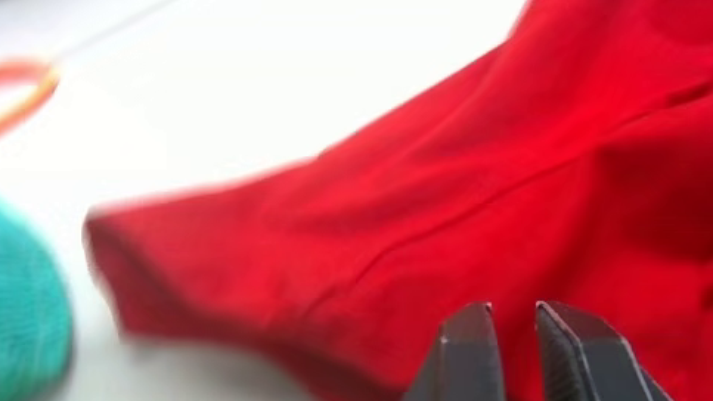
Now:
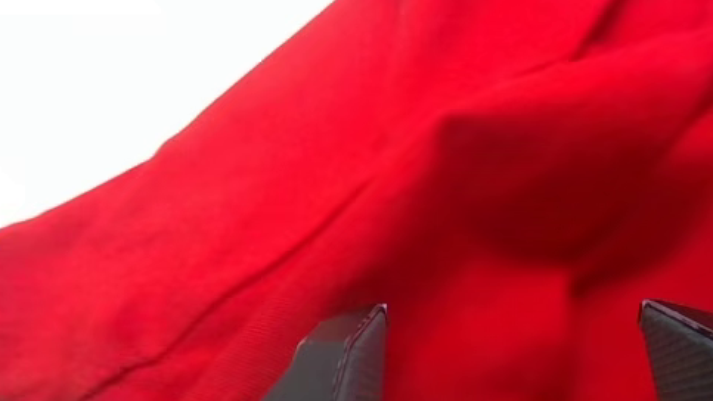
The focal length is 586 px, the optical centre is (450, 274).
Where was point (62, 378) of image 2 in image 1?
[249, 302]
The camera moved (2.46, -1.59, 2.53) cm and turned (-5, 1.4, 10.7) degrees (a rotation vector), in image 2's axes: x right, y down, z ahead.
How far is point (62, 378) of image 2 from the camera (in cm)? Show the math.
In image 1: (249, 302)
Lens distortion: small
Without the rotation = (249, 302) rotated by (5, -1.4, -10.7) degrees = (238, 290)
Parallax in x = 238 - 62 = 176 px
Pixels from centre = 238 - 450 = -212 px
Depth = (focal length * move right - pixels from centre * move ahead) / parallax = (586 * 2.46 - (-212) * 2.53) / 176 = (1441.56 - (-536.36)) / 176 = 1977.92 / 176 = 11.2 cm
